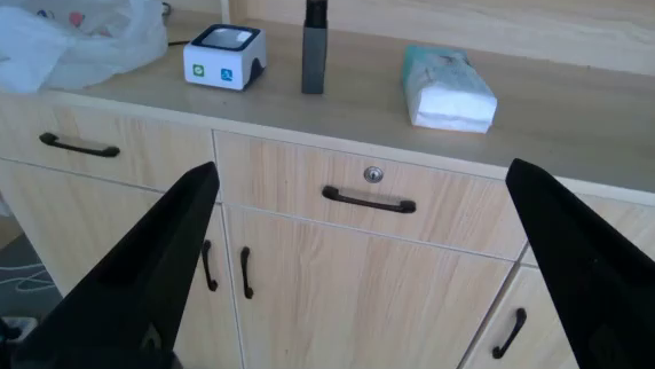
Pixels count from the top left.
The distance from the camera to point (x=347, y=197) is 19.5 inches.
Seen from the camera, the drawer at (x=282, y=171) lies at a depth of 20.4 inches.
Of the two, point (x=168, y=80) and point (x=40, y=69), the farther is point (x=168, y=80).
